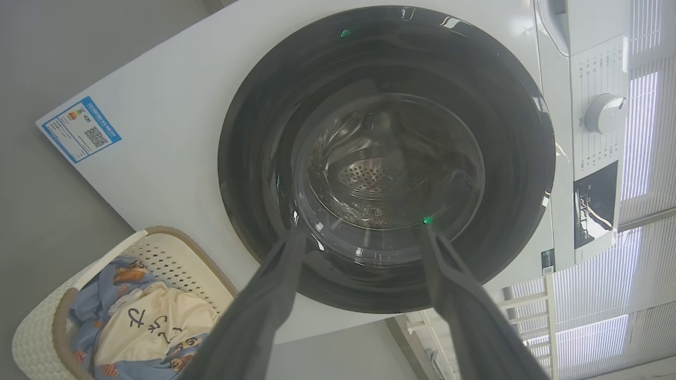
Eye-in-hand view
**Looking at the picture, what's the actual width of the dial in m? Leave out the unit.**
0.056

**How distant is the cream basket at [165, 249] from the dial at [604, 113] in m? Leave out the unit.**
0.690

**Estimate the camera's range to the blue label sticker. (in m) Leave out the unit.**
0.402

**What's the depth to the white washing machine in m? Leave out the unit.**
0.382

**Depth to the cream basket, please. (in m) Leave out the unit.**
0.463

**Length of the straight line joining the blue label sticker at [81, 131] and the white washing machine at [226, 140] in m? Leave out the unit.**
0.232

